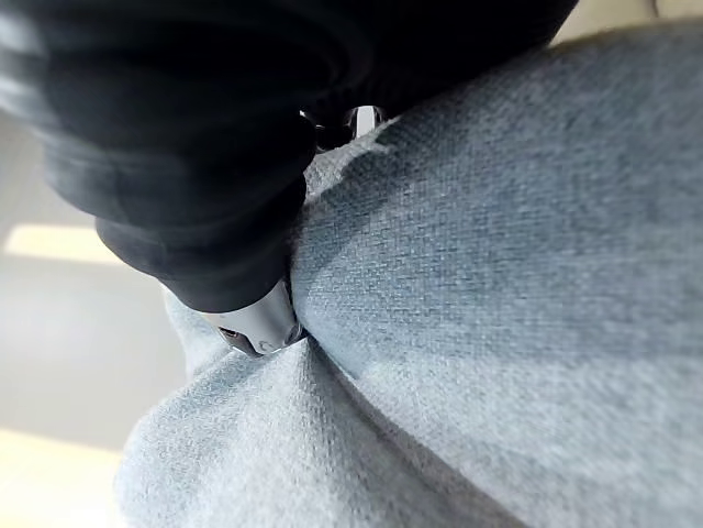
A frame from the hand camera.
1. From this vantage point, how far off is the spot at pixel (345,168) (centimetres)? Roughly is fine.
6 centimetres.
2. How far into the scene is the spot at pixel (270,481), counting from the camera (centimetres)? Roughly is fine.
8 centimetres.
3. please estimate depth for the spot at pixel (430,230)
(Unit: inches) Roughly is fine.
2 inches.
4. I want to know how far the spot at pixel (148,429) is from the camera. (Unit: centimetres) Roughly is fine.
11 centimetres.
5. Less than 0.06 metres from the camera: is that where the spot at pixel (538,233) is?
Yep.
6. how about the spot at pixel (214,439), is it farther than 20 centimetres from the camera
Nope.
